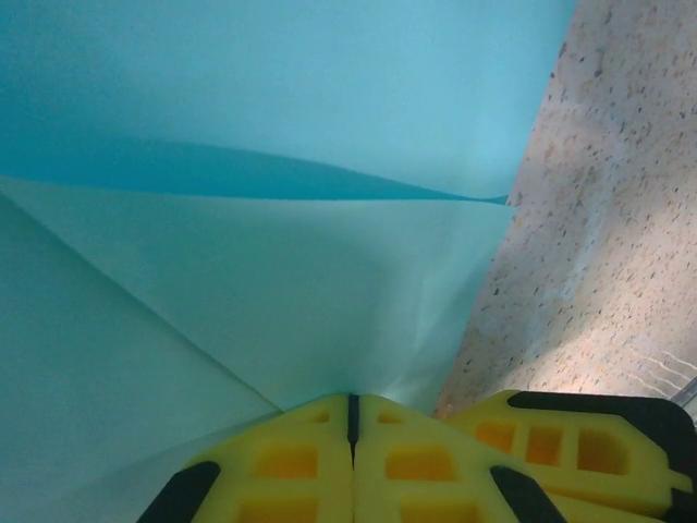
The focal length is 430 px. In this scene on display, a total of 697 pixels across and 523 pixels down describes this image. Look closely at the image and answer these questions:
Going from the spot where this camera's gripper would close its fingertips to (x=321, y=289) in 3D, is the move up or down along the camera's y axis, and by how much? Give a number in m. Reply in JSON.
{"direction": "up", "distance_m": 0.029}

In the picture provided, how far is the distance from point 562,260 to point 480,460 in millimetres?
88

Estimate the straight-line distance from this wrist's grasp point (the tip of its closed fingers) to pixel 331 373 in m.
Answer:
0.014

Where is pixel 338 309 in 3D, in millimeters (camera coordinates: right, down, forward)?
(-2, 9, 81)

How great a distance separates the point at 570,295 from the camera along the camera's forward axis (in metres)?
0.146

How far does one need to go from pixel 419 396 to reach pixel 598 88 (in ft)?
0.294

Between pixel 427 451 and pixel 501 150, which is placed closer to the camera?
pixel 427 451

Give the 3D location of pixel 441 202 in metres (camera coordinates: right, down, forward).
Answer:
(0.019, -0.012, 0.086)

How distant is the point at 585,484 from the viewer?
0.087m

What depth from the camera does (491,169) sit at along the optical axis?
0.092 metres

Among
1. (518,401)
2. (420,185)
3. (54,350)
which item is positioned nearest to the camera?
(54,350)

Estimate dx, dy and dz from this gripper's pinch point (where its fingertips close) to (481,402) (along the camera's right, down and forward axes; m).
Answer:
(0.035, 0.004, 0.022)

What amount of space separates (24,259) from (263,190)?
30 millimetres

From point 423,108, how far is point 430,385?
7.1 centimetres

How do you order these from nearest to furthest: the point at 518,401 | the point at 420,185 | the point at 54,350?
the point at 54,350 < the point at 420,185 < the point at 518,401

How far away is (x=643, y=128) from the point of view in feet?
0.420

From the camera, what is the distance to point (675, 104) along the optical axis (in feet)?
0.444

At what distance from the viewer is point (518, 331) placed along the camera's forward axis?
13.3cm

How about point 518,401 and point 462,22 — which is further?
point 518,401

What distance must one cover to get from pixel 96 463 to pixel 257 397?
26 mm

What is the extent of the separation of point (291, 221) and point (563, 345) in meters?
0.137

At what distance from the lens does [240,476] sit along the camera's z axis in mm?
60

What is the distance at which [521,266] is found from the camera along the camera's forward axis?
0.384 ft

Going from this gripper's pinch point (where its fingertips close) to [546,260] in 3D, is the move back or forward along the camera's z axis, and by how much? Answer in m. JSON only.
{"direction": "forward", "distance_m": 0.032}

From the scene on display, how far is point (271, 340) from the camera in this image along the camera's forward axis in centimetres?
7.4

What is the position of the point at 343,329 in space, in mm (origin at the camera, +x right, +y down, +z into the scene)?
(-1, 14, 84)
